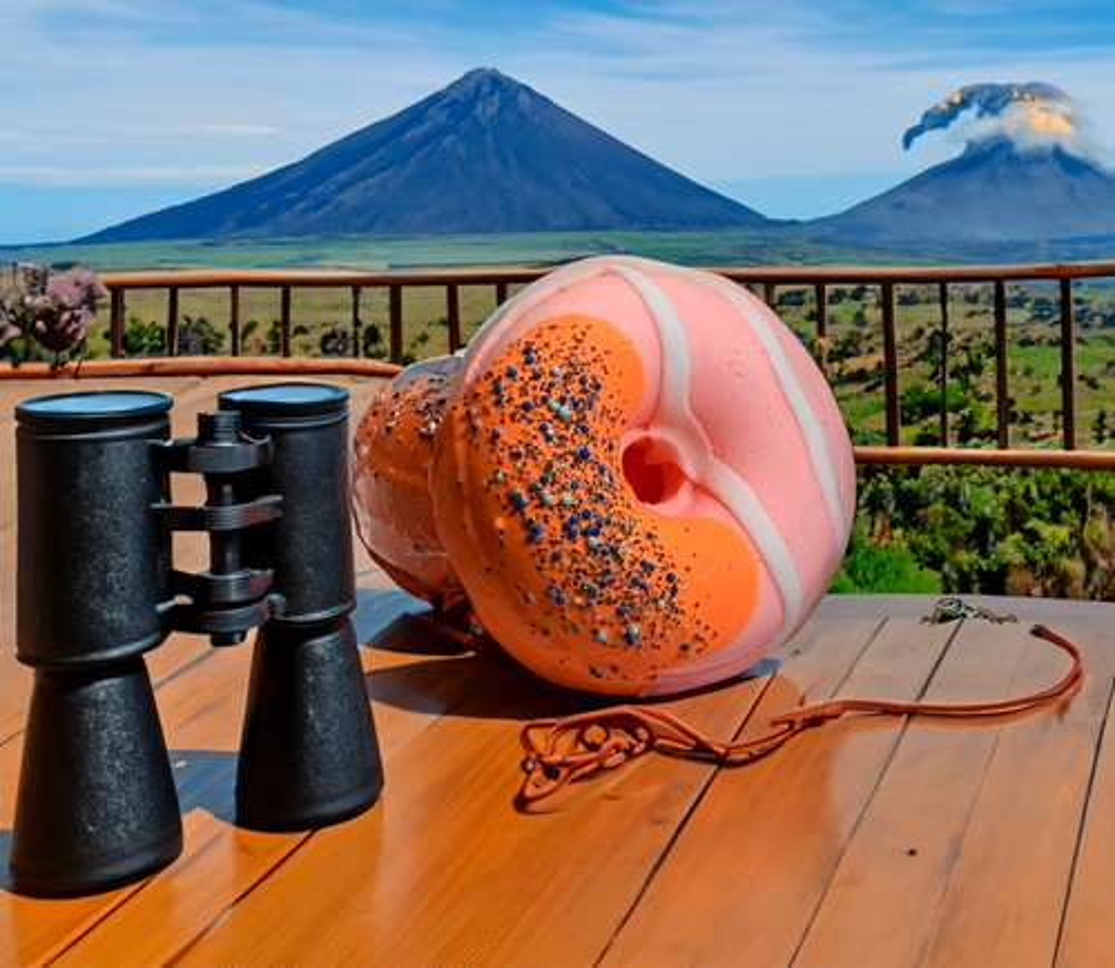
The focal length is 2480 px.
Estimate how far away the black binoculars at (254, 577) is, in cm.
94.2
